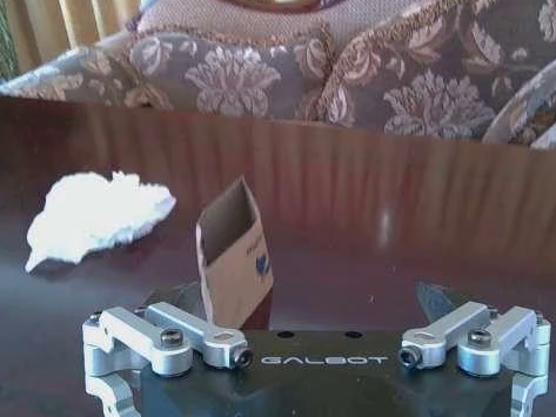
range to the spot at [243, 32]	1.56 meters.
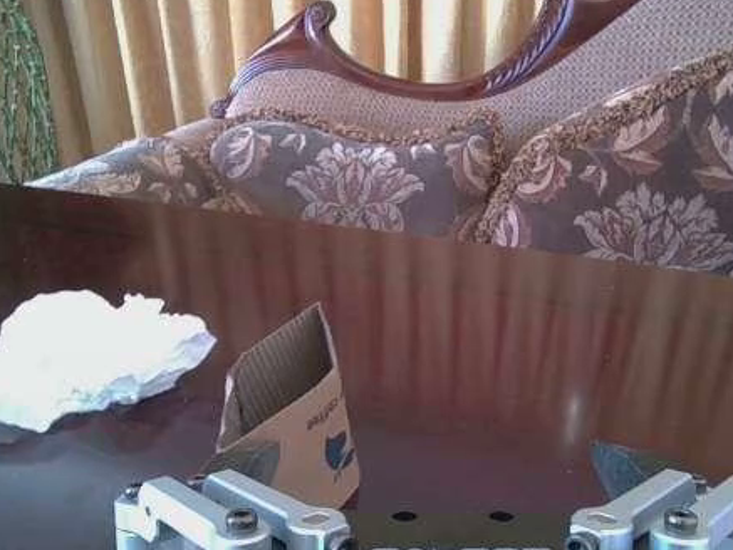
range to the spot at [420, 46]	2.15 meters.
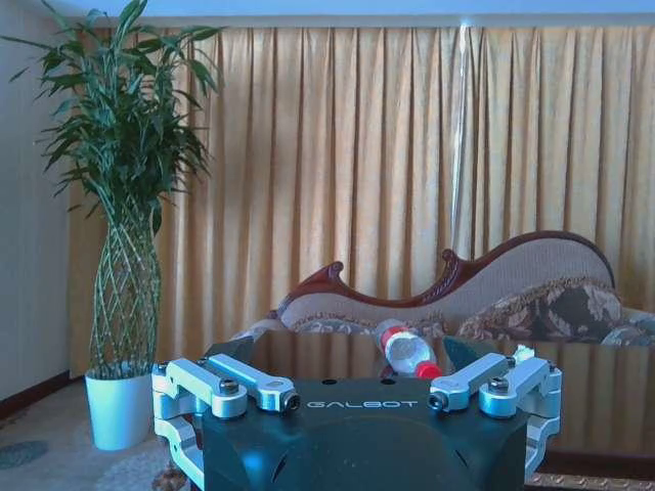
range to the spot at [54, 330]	2.54 meters.
